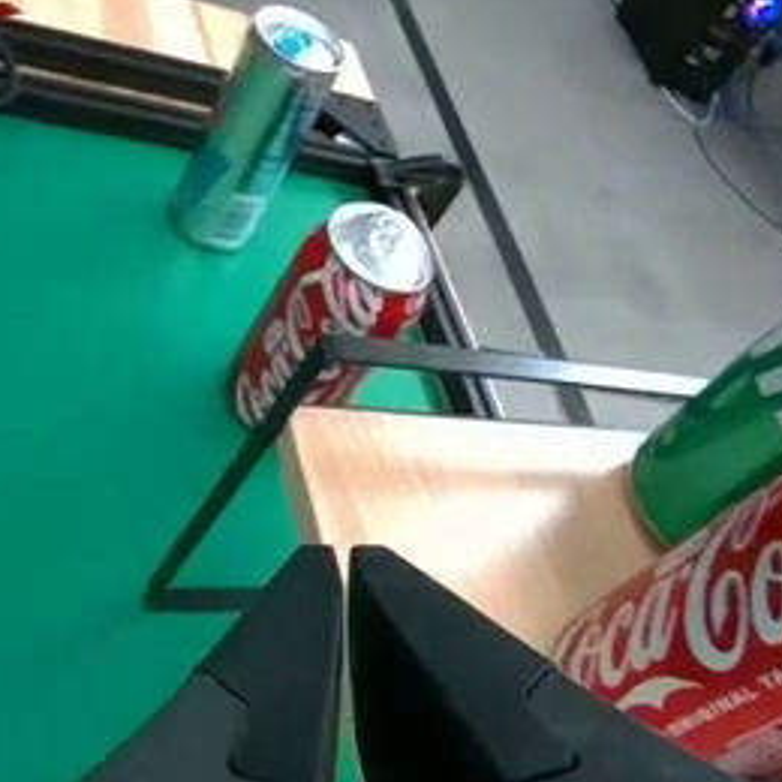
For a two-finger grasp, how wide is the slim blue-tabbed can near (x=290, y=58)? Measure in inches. 1.9 inches
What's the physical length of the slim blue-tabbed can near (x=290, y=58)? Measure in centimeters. 13.9 centimeters
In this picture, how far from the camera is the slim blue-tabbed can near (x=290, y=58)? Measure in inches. 19.4 inches
